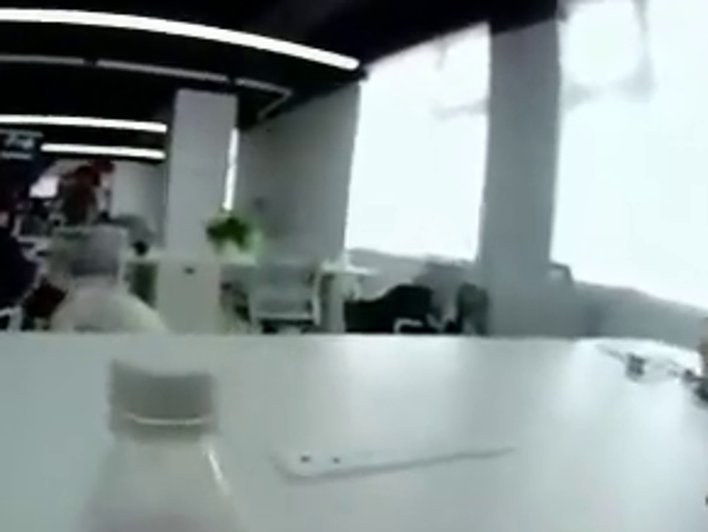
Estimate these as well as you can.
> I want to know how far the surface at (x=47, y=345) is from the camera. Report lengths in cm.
Its depth is about 72.9 centimetres.
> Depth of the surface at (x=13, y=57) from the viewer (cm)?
Its depth is about 396.3 centimetres.
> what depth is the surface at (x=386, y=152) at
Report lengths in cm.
441.2 centimetres from the camera.
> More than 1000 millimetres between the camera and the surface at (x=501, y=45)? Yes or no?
Yes
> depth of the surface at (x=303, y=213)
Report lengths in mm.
The depth is 5490 millimetres.
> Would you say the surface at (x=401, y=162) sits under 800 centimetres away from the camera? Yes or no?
Yes
